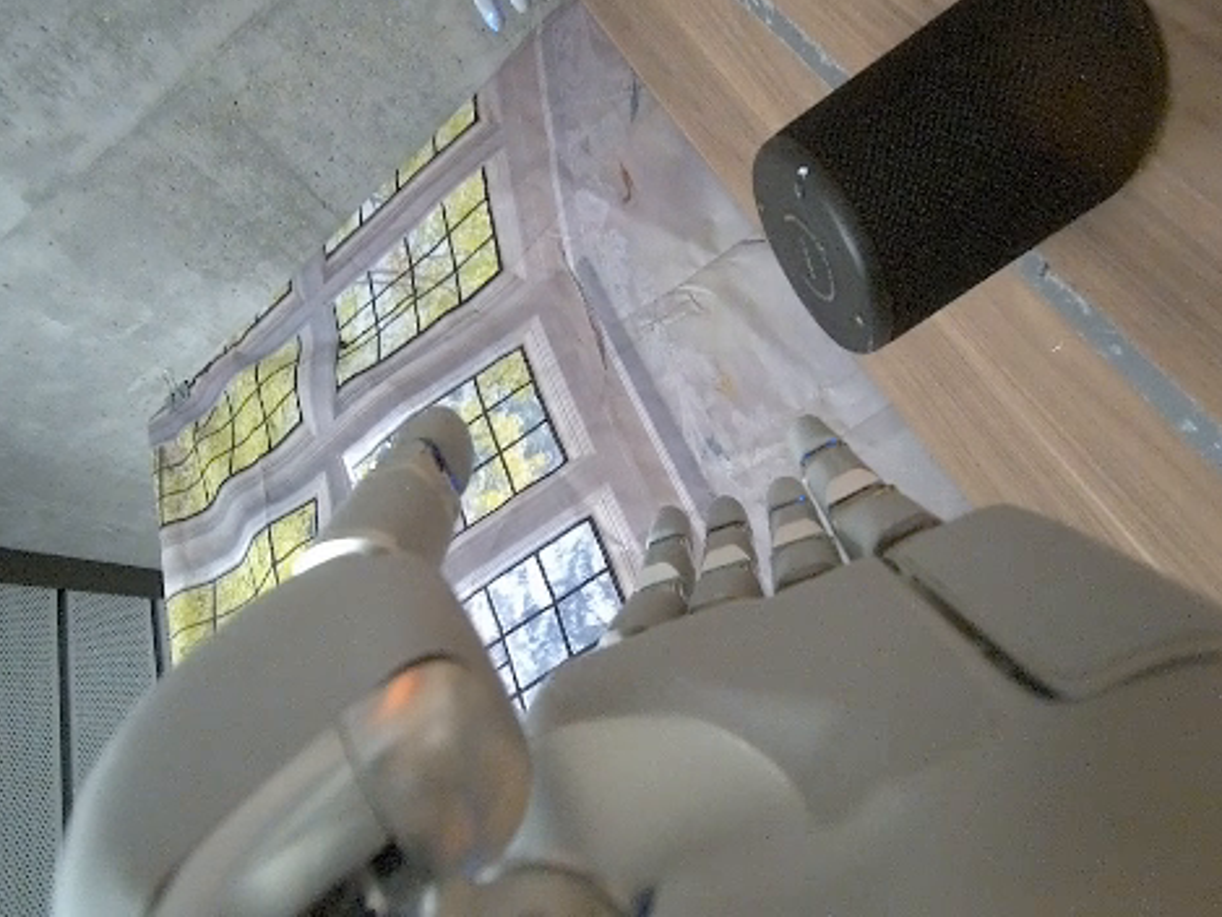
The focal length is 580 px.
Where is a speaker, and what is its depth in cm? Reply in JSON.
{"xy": [965, 147], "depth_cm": 17.1}
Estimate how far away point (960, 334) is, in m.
0.35
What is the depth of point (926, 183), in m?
0.17
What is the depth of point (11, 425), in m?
1.03
